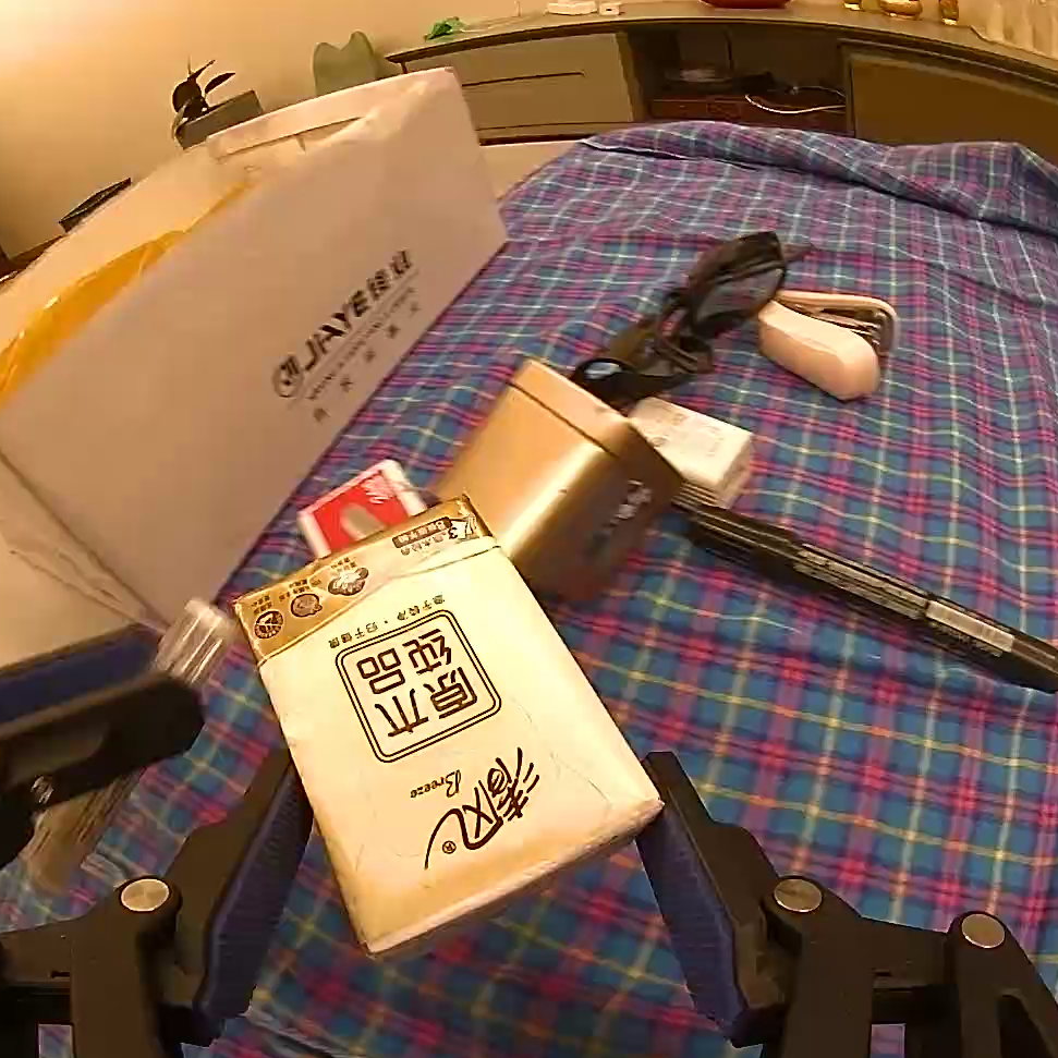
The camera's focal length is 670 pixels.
What's the distance to the box from the camera position, in inches? 9.7
Across, is the cream tissue pack bigger than 0.9 in? Reply YES or NO. YES
Need depth of the cream tissue pack from the camera. (Unit: inches) 4.2
How far is the black marker from where the picture was taken, in inches? 6.5
Which one is deeper in the image, the plaid cloth or the white stapler? white stapler
Please tell me the depth of the small white packet as seen from the camera. (Unit: inches) 8.1
